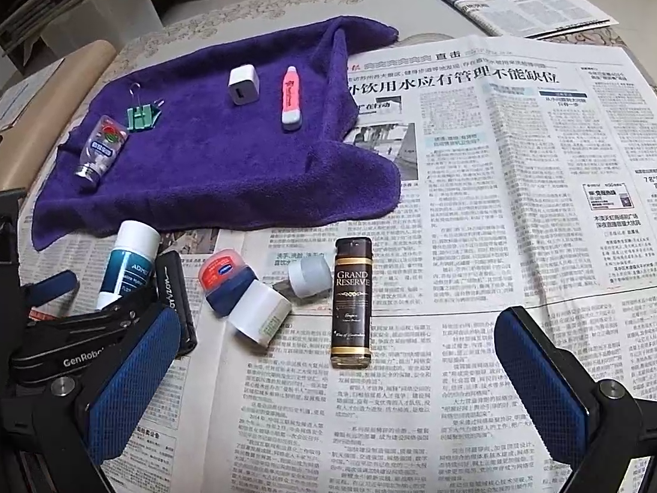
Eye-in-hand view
[request] For the log: distance between the pink pen at (291, 121) and the purple towel at (214, 162)? Answer in centimeters. A rough figure will do. Spell it out.
[reply] eight centimetres
[request] How wide is the white cap at (261, 311) where the fingers would close on it? Answer in centimeters. A rough figure will do. Spell it out.
[reply] three centimetres
[request] What's the distance from my viewpoint to the pink pen? Answer in centimeters. A rough figure will do. Spell it out.
[reply] thirty centimetres
[request] Give the depth of the purple towel relative to the camera. Answer in centimeters. A rough figure will do. Spell it out.
[reply] thirty-one centimetres
